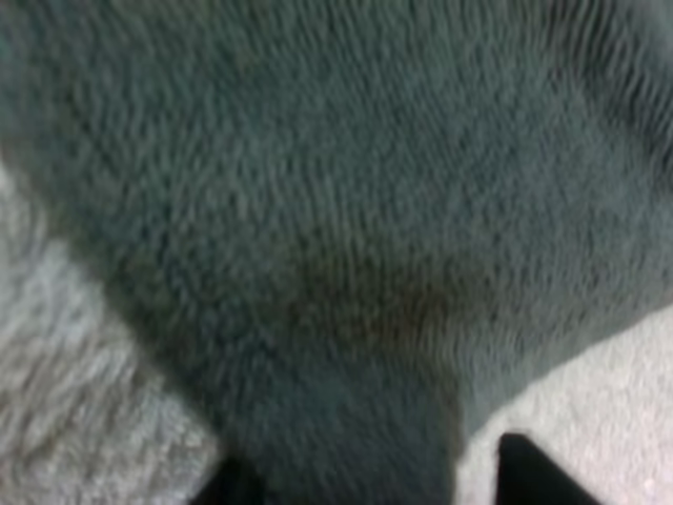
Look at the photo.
The distance from the camera to point (4, 466) is 85 millimeters.
Point (63, 429) appears at a camera distance of 86 millimeters.
The distance between the lens and point (4, 279) is 78 millimeters.
From the viewpoint of this photo, point (72, 392) is 83 millimeters away.
The segment joining point (4, 466) and point (63, 429) has a length of 9 millimeters.
Measured from the camera, point (67, 425) is 86 millimeters away.
From the viewpoint of this photo, point (3, 288) is 78 millimeters away.
